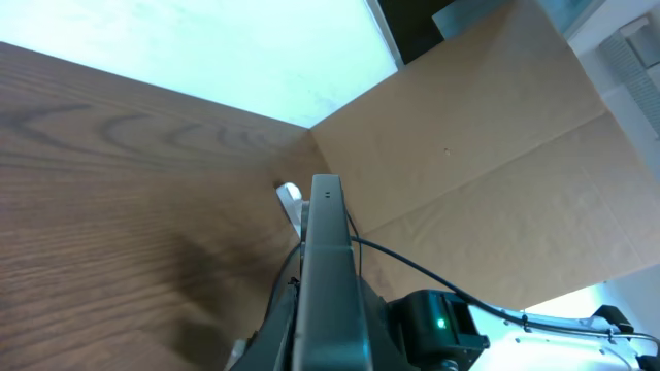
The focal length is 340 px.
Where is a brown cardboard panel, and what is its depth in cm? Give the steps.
Pixel: (485, 155)
Opposite edges: (414, 60), (566, 292)
Apparent size = √((566 − 414)² + (292 − 60)²) = 277 px
True size ≈ 80.7 cm
Distance from the camera = focal length × true size / apparent size = 340 × 80.7 / 277 = 99.1 cm
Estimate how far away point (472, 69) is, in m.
0.997
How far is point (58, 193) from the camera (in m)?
0.334
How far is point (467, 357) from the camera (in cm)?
30.0
